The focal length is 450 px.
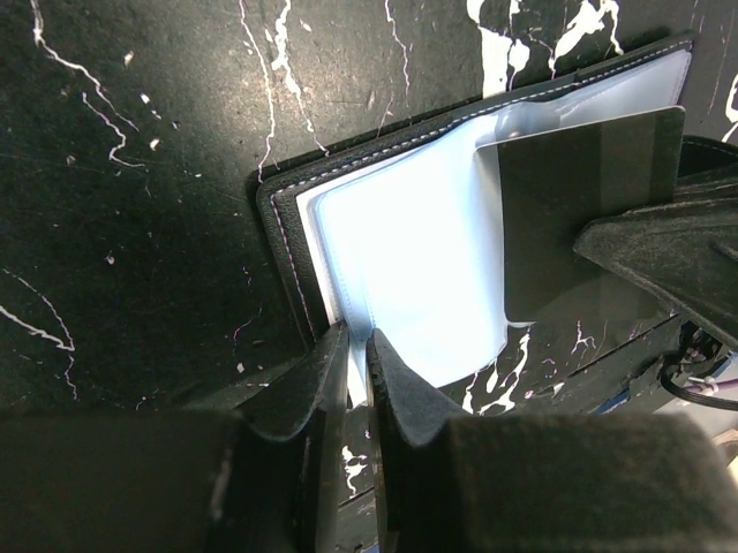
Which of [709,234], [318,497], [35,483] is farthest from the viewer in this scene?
[709,234]

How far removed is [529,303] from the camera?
169mm

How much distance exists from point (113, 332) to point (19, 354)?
20 mm

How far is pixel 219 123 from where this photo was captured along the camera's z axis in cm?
10.0

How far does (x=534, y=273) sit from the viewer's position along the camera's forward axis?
6.32 inches

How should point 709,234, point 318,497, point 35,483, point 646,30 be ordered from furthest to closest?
point 646,30 > point 709,234 > point 318,497 > point 35,483

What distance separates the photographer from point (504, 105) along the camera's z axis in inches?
5.18

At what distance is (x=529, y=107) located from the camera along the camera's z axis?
0.445 ft

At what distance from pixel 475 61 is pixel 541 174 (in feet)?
0.130

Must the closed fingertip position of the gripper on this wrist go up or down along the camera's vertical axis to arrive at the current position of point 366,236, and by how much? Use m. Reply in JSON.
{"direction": "up", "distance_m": 0.031}

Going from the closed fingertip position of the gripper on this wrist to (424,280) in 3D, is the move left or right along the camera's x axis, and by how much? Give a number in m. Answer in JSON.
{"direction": "right", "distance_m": 0.023}

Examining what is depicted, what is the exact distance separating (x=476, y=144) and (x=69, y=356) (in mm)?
124

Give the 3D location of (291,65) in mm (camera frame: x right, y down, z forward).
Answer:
(-15, -48, 100)

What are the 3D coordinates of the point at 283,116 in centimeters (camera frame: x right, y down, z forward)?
(-1.8, -3.8, 10.6)

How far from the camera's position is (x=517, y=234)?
152 mm

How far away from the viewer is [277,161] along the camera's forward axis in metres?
0.111

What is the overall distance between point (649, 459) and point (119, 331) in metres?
0.117

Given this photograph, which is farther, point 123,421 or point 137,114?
point 137,114

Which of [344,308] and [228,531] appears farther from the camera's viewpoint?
[344,308]

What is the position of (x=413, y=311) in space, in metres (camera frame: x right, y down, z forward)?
(0.018, 0.011, 0.153)

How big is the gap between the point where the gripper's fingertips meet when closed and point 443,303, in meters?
0.033

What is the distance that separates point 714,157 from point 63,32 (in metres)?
0.191

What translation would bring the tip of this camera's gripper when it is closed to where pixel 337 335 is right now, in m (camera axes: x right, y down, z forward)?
(-0.005, -0.003, -0.017)

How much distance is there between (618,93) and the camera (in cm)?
14.6

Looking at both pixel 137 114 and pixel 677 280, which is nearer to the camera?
pixel 137 114

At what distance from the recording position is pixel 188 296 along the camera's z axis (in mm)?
119

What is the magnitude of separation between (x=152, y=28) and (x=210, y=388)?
9.8 cm
